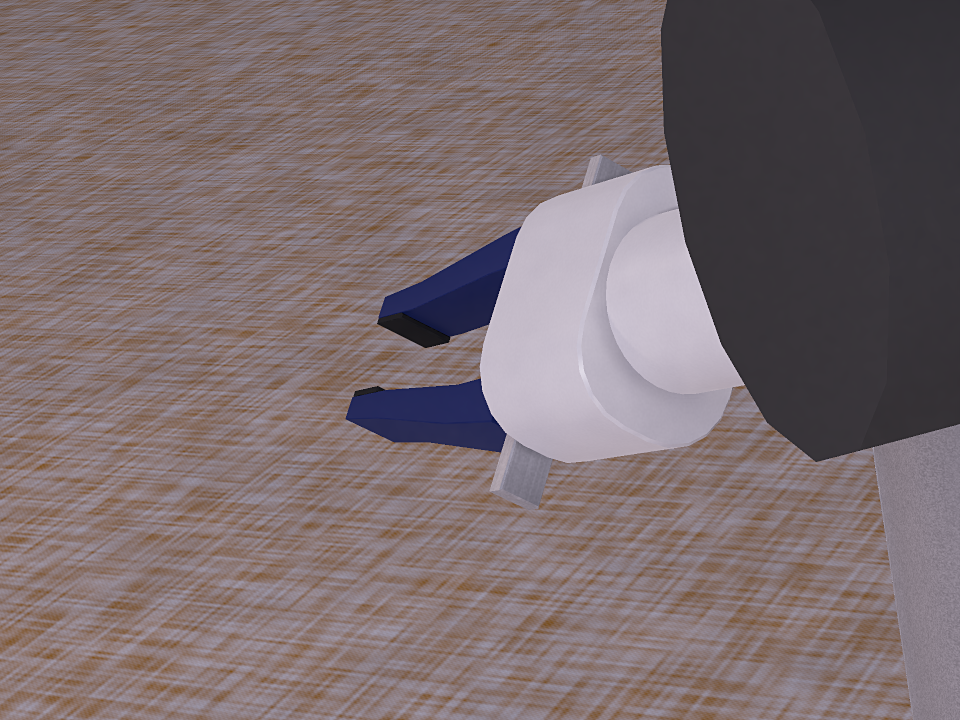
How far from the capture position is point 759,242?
0.35 metres

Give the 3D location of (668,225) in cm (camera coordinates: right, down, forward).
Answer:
(4.8, -3.4, 65.4)

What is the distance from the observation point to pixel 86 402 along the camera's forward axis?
1.72 metres

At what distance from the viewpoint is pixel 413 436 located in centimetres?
78.4

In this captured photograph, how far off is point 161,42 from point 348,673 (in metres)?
1.57

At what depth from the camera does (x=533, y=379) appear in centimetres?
68.0

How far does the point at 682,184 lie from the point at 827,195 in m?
0.05

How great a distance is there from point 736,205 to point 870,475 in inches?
42.88

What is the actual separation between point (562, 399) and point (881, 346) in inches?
14.02

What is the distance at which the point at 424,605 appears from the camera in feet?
4.43

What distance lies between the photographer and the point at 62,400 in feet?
5.67

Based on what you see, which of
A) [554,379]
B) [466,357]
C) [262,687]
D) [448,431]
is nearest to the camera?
[554,379]

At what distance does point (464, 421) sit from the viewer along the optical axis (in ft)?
2.38

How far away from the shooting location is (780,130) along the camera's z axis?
333 mm

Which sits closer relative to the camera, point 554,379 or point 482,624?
point 554,379

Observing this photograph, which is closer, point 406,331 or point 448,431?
point 448,431

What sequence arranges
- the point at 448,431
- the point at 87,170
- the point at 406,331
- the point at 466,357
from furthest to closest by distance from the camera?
the point at 87,170 > the point at 466,357 > the point at 406,331 > the point at 448,431

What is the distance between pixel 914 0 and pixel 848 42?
11 millimetres

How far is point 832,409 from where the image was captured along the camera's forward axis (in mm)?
339

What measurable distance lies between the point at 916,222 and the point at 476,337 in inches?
55.99

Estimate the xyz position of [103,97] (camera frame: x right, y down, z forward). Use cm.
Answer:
(-37.5, -26.2, 255.2)

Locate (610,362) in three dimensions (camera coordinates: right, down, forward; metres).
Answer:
(0.034, 0.001, 0.667)
